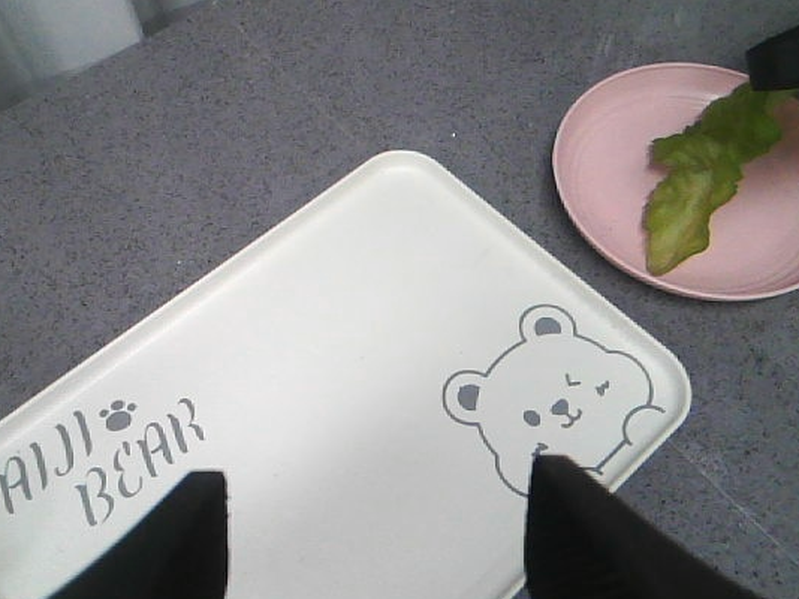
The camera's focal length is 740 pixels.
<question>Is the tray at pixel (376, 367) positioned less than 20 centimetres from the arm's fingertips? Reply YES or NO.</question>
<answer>NO</answer>
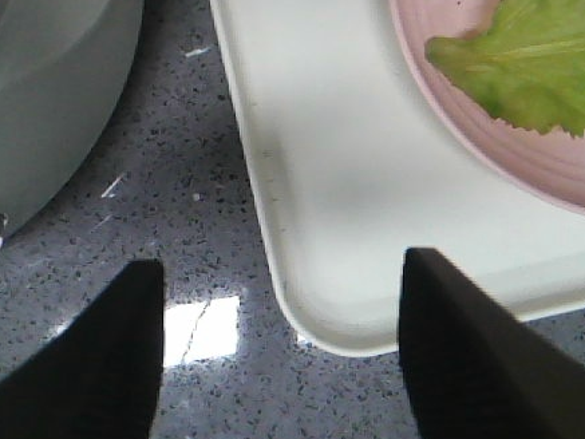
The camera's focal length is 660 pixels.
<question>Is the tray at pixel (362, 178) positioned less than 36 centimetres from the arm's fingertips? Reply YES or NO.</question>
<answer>YES</answer>
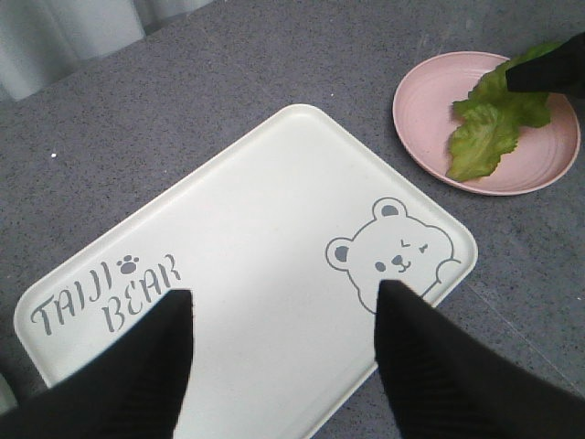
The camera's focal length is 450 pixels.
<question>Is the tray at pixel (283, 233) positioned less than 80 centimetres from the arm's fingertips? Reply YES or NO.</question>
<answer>YES</answer>
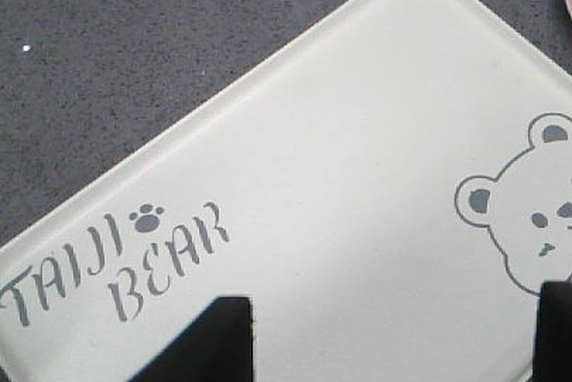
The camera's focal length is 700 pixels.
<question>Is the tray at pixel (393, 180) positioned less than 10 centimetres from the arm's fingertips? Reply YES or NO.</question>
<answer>NO</answer>
